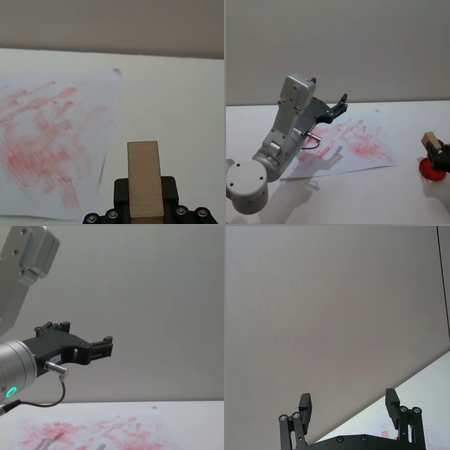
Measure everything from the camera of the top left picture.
How far into the scene is the spot at x=10, y=184, counting from the camera?
A) 17.7 centimeters
B) 29.9 centimeters
B
How far into the scene is the spot at x=63, y=48, counting from the camera?
A) 44.4 centimeters
B) 26.1 centimeters
C) 75.4 centimeters
A
How far into the scene is the stamp seen at x=144, y=179, counting from the camera?
A) 16.3 centimeters
B) 26.7 centimeters
C) 9.9 centimeters
A
How far into the scene is the spot at x=77, y=39, counting from the camera?
A) 42.4 centimeters
B) 71.6 centimeters
A
How far into the scene is the spot at x=83, y=78, counting from the camera?
A) 65.5 centimeters
B) 38.8 centimeters
C) 22.9 centimeters
B
